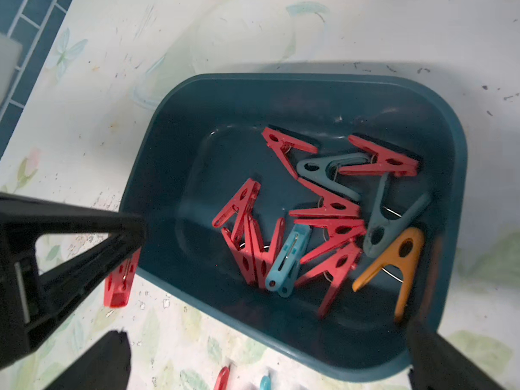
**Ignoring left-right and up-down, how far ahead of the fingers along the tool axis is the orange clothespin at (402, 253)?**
Around 9.6 centimetres.

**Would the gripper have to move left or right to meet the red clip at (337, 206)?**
Right.

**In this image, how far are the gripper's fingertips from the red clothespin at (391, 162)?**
Around 17.3 centimetres.

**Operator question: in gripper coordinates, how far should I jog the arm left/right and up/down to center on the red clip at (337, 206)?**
6.1 centimetres right, 3.8 centimetres down.

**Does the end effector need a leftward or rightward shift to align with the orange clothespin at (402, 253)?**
Right.

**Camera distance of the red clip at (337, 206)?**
Around 23.3 centimetres.

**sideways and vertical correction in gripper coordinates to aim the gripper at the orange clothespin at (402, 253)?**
9.9 centimetres right, 4.8 centimetres down.

